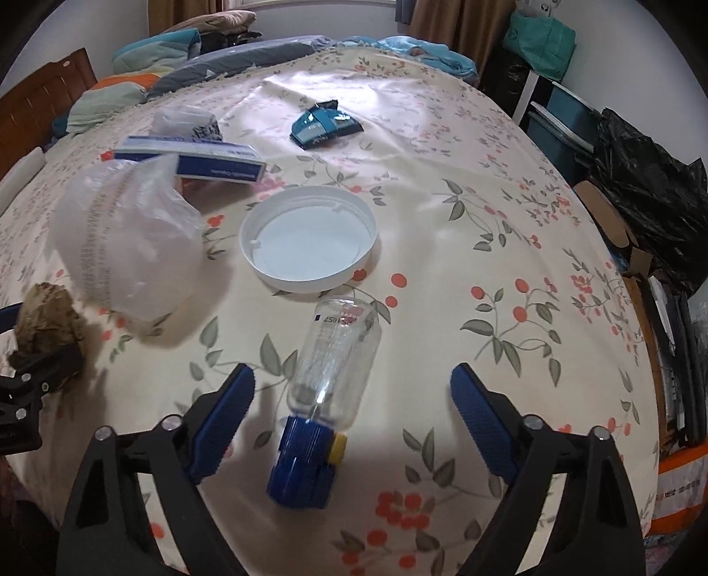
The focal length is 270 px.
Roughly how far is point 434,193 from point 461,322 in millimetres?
124

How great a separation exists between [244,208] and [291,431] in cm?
17.2

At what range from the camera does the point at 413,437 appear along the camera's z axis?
11.5 centimetres

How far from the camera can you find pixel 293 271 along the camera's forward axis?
0.166 metres

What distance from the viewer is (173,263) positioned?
0.121m

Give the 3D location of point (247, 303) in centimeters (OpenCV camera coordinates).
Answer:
(-6.0, 0.5, 15.3)

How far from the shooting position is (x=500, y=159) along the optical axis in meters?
0.290

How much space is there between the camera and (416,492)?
10.0cm

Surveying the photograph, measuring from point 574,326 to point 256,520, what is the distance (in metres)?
0.238

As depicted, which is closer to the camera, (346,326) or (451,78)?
(346,326)

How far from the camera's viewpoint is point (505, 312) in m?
0.157

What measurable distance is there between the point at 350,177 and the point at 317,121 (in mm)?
108

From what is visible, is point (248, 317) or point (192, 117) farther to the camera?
point (192, 117)

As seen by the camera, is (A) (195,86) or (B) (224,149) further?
(A) (195,86)

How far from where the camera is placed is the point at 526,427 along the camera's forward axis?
0.204ft

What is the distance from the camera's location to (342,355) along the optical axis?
0.139 metres

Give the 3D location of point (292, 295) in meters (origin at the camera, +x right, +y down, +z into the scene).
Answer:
(-0.034, 0.001, 0.158)

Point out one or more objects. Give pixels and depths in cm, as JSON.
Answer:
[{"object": "bed", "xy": [465, 146], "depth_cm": 29.5}]
